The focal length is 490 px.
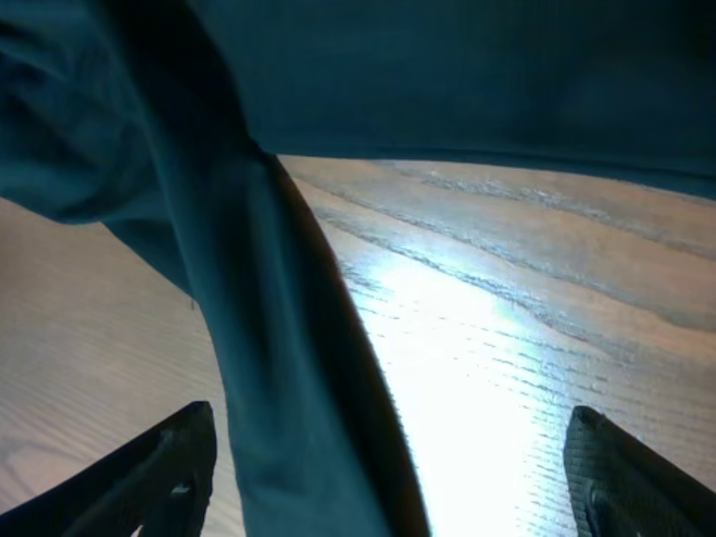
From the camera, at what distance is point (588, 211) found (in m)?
0.167

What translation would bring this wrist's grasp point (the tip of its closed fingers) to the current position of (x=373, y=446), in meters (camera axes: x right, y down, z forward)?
(0.001, 0.050, 0.134)

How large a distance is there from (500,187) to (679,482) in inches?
5.10

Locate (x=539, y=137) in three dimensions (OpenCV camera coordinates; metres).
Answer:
(0.064, -0.046, 0.167)

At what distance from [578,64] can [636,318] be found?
9.2 cm

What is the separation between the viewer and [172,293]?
26.2 cm

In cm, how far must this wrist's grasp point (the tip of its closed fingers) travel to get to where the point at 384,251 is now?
11.7

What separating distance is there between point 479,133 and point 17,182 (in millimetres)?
227

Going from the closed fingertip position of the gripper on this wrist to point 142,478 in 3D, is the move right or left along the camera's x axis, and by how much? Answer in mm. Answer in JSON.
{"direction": "left", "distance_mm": 37}

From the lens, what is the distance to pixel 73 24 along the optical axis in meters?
0.219

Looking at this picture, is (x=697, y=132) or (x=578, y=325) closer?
(x=697, y=132)

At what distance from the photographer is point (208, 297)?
21.8 cm

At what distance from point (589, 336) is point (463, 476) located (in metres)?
0.090

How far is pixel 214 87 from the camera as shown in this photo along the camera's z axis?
0.215 metres

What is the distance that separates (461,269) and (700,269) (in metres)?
0.083

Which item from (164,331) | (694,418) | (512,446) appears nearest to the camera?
(694,418)

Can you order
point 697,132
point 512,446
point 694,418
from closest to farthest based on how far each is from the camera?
point 697,132 → point 694,418 → point 512,446

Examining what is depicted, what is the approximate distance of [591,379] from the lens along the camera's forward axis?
182 millimetres

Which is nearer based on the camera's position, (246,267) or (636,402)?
(636,402)

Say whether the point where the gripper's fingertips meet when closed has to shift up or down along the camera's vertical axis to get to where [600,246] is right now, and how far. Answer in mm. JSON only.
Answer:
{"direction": "up", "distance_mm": 42}

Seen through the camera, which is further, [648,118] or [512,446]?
[512,446]

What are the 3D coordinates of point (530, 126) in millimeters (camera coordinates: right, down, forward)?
(61, -50, 167)

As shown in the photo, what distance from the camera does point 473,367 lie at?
0.663ft

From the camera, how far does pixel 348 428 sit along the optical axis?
22.2 cm

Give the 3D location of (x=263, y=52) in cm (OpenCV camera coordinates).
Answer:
(-3.9, -8.9, 20.2)

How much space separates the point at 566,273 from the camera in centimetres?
17.6

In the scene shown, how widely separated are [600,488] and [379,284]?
5.52 inches
